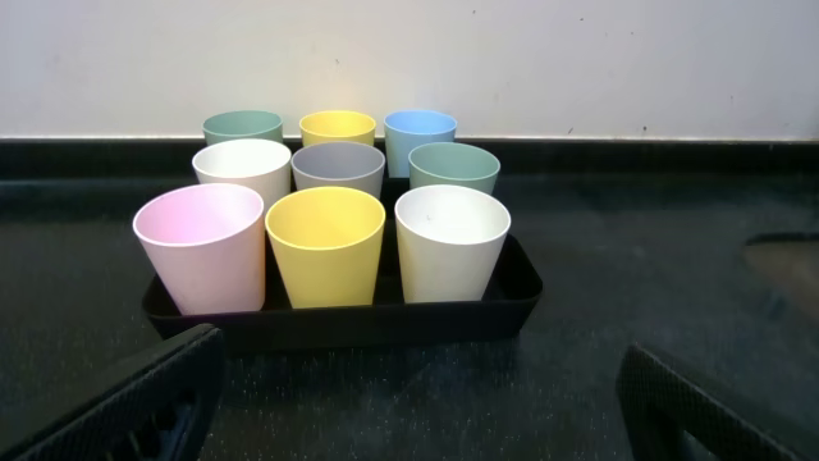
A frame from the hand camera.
Measured across, the yellow cup @ x=325, y=219 comes to 6 centimetres.
The distance between the lens and the yellow cup @ x=325, y=219 is 30 centimetres.
